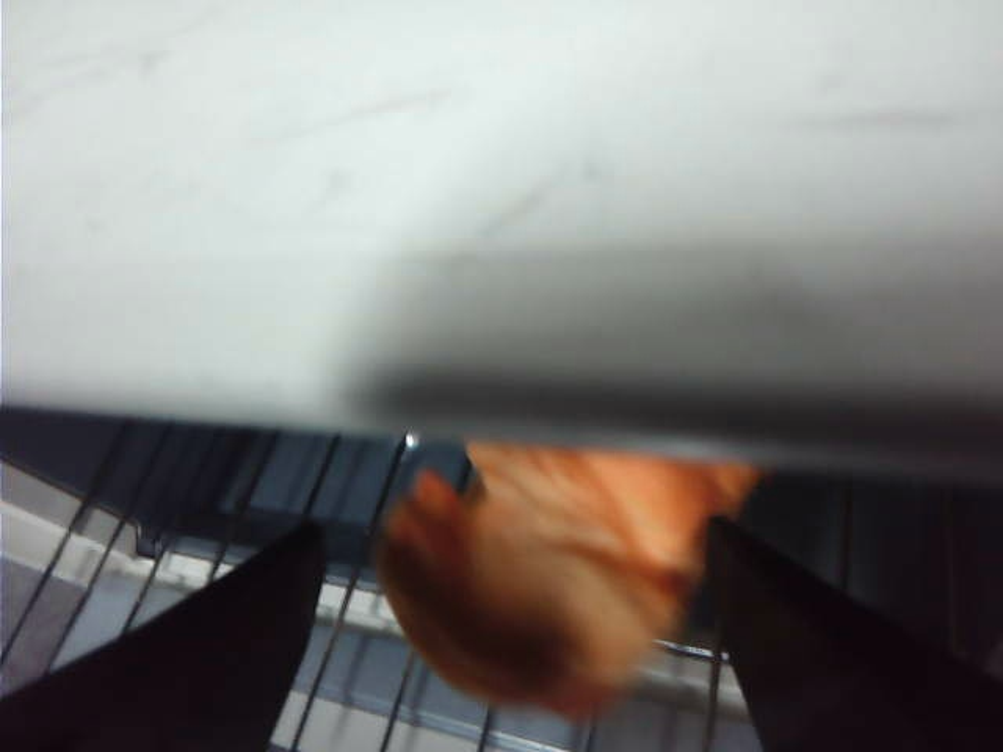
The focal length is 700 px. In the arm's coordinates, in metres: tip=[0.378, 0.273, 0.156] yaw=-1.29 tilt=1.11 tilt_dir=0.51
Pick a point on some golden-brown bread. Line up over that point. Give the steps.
Golden-brown bread: at (535, 583)
Spot straight below the gripper: (519, 543)
Error right in the image ≈ -0.002 m
Error up in the image ≈ -0.001 m
Image right, in the arm's axes = (cos(yaw), sin(yaw)) = (cos(-1.29), sin(-1.29)) = (0.277, -0.961)
Image up, in the arm's axes = (-sin(yaw), cos(yaw)) = (0.961, 0.277)
Move = error right · image right + error up · image up = -0.002 · (0.277, -0.961) + (-0.001) · (0.961, 0.277) = (-0.002, 0.002) m
New position = tip + move = (0.378, 0.273) + (-0.002, 0.002) = (0.376, 0.275) m
Distance to move = √((-0.002)² + 0.002²) = 0.003 m
Lined up before the move (within 0.02 m)? 0.003 < 0.02, so yes
